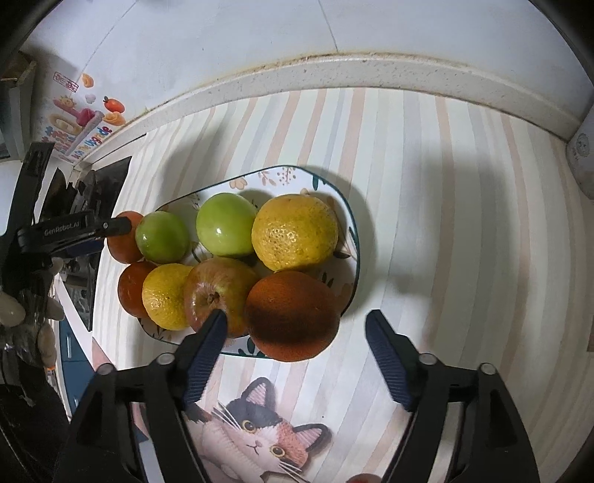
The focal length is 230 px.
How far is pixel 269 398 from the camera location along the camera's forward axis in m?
0.180

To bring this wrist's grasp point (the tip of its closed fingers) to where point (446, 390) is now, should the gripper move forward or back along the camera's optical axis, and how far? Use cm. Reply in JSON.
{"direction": "back", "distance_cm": 7.8}

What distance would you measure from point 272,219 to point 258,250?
0.023 meters

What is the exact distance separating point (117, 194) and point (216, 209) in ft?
1.271

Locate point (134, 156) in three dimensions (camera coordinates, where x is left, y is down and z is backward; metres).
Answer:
(0.347, -0.208, -0.374)

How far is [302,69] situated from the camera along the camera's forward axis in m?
0.208

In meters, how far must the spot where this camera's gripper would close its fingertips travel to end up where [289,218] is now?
0.058

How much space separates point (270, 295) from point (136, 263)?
7.36 inches

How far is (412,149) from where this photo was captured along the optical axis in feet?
0.588

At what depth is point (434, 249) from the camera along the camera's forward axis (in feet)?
0.520

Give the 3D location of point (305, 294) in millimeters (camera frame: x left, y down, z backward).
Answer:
(-5, 22, -119)

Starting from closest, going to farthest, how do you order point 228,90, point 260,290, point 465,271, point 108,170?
point 260,290 → point 465,271 → point 228,90 → point 108,170

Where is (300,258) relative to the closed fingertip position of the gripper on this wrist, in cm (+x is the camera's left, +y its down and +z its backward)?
(-0.2, -3.3, -0.9)

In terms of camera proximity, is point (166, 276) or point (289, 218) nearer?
point (289, 218)

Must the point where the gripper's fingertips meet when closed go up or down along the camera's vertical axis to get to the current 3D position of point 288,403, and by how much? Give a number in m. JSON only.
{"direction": "down", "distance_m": 0.097}

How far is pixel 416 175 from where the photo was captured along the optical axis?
17.4cm

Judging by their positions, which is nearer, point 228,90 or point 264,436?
point 264,436

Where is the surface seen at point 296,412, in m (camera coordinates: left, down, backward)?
(-0.001, 0.142, -0.169)

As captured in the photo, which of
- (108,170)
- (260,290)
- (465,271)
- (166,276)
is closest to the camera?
(260,290)

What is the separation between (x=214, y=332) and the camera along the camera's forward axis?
93mm

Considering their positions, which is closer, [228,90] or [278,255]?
[278,255]

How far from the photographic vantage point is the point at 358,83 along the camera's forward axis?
20.8 cm

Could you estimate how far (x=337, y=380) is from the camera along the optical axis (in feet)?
0.539

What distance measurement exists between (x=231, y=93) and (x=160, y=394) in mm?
352

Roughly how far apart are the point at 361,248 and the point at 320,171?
8.4cm

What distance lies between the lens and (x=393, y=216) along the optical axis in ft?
0.577

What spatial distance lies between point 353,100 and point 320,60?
63mm
